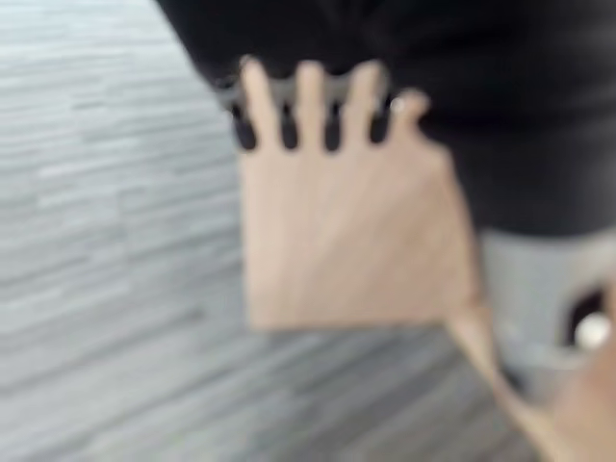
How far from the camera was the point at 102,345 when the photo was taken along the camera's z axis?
45.0cm

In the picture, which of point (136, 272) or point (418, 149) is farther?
point (136, 272)

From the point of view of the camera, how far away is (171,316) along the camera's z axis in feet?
1.583

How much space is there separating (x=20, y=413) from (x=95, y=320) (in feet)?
0.457

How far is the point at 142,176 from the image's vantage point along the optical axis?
65.6 centimetres

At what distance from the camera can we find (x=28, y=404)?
0.400 m

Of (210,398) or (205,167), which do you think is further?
(205,167)

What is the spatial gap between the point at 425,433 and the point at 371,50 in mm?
472

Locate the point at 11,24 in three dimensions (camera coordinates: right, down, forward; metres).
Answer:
(-1.081, -0.802, 1.037)

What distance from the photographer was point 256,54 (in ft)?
0.277

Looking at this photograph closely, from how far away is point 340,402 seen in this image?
1.400 feet

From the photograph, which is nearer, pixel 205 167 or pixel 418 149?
pixel 418 149

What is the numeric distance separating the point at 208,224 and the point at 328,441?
0.425 m

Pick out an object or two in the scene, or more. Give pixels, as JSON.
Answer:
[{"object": "tan wooden panel", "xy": [351, 242]}]

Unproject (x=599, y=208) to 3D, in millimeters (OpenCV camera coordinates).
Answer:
(98, -14, 104)

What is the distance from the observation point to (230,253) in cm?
55.9

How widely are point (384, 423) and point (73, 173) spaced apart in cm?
76.5

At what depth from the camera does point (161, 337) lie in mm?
462
